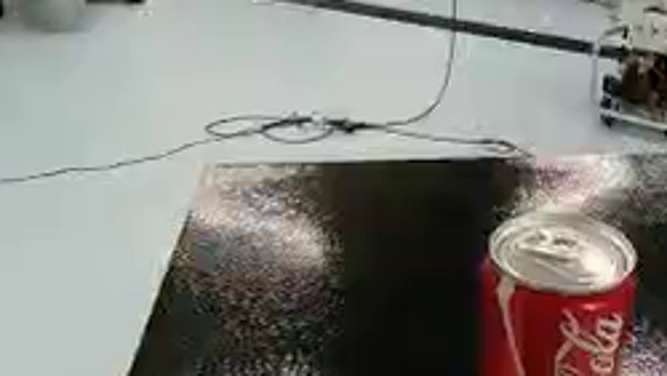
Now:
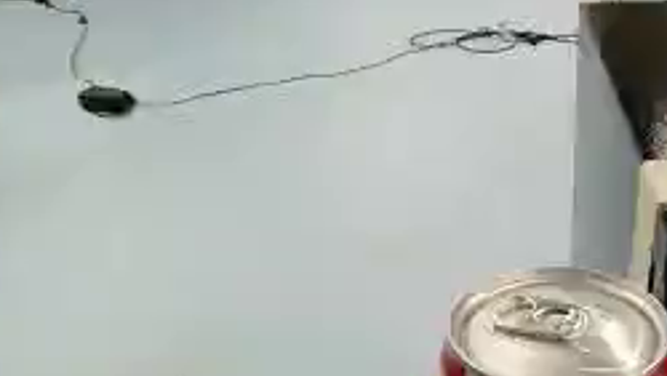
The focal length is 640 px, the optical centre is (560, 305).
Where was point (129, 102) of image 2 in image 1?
out of view
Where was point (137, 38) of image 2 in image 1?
out of view
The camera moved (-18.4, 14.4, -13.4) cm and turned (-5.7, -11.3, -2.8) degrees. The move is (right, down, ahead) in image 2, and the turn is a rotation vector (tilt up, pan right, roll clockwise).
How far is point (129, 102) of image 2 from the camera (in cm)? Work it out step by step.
In image 1: out of view, so can't triangulate
Estimated depth ≈ 215.2 cm
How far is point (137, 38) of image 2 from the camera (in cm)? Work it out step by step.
In image 1: out of view, so can't triangulate
Estimated depth ≈ 269.7 cm
